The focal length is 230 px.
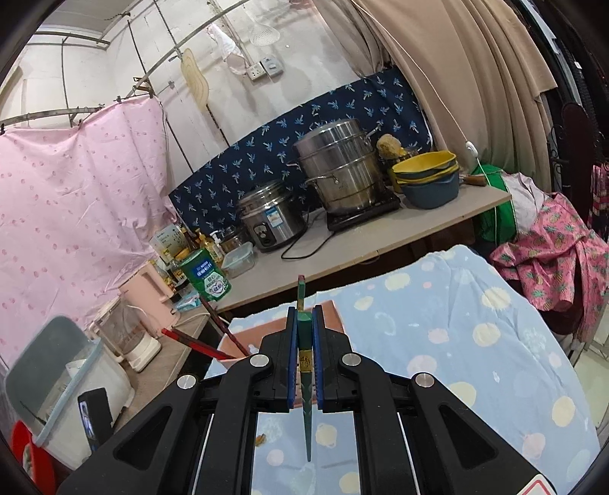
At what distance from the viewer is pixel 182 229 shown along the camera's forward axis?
1.125m

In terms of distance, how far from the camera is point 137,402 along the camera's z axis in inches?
16.21

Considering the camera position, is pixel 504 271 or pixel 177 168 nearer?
pixel 504 271

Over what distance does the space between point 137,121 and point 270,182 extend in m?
0.915

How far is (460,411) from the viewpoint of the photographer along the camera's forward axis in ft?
0.157

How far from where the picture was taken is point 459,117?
0.750 meters

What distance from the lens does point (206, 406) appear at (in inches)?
2.46

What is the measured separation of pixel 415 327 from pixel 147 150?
4.716ft

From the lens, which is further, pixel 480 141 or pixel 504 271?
pixel 480 141

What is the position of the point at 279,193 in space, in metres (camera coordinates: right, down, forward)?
(-0.107, -0.256, 0.945)

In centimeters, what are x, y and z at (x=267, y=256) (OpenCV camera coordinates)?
(-16.1, 0.4, 98.6)

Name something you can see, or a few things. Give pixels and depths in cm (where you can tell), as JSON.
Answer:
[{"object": "rice cooker", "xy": [266, 221], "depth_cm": 93.1}, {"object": "counter", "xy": [342, 251], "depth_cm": 71.7}, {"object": "green can", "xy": [205, 276], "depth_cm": 78.5}, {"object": "green chopstick", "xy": [304, 343], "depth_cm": 11.1}, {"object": "holder", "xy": [330, 318]}, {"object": "steel steamer pot", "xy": [338, 171], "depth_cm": 74.2}]

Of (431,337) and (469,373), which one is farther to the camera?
(431,337)

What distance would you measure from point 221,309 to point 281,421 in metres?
0.513

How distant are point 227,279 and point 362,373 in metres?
0.868

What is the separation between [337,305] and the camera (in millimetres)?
537

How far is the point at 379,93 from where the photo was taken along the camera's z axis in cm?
86.3

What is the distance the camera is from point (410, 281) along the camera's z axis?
0.489m
